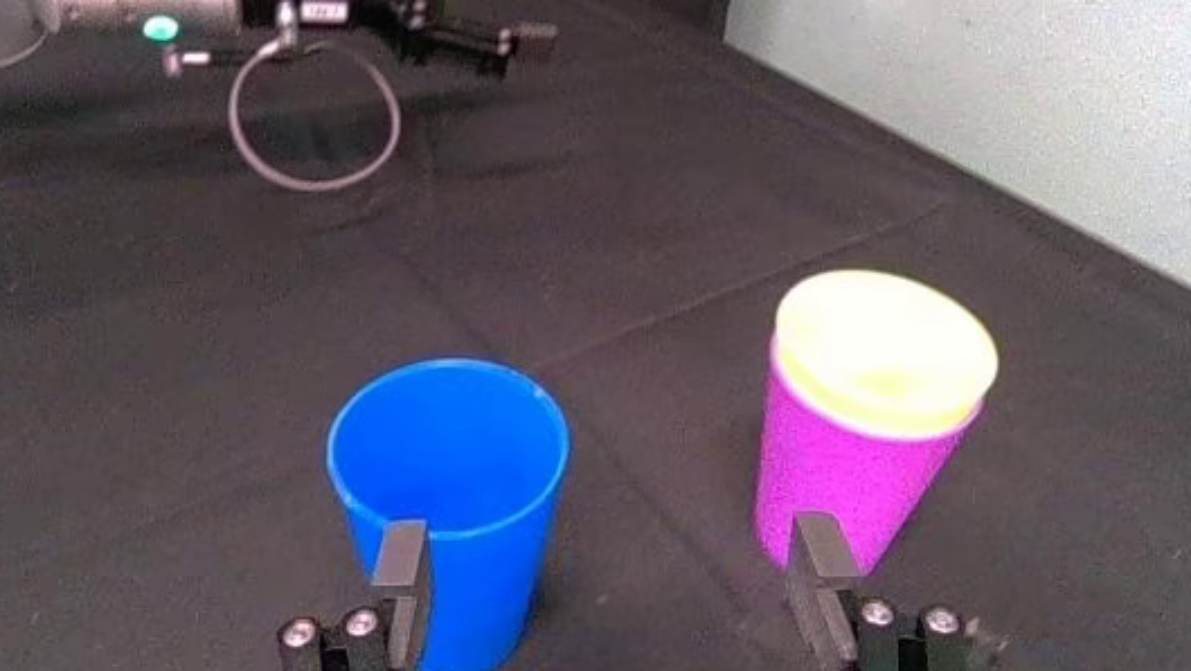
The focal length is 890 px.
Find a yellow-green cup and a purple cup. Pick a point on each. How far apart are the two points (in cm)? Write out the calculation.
Yellow-green cup: at (883, 350), depth ≈ 26.5 cm
Purple cup: at (858, 478), depth ≈ 26.0 cm
Difference in the image plane ≈ 3.8 cm
Depth difference = 26.5 - 26.0 = 0.5 cm
Distance = sqrt(difference in the image plane^2 + depth difference^2) = sqrt(3.8^2 + 0.5^2) = 3.8 cm
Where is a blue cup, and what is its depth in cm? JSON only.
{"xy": [451, 498], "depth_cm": 28.7}
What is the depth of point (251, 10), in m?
0.414
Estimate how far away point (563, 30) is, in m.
0.717
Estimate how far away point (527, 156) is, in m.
0.541
